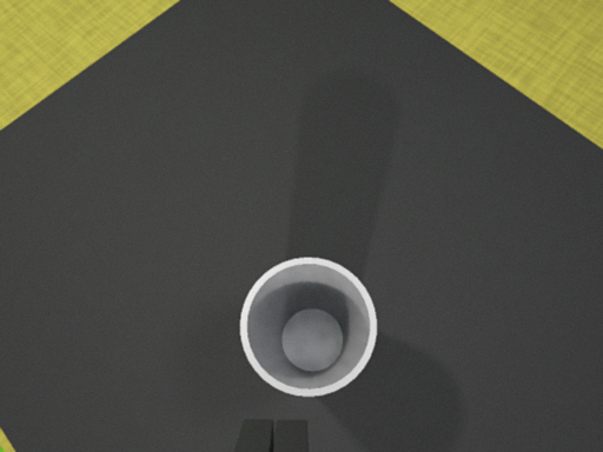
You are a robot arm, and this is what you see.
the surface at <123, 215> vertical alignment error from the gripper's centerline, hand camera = 1 in up
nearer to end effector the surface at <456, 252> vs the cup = The cup
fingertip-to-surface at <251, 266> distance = 7 in
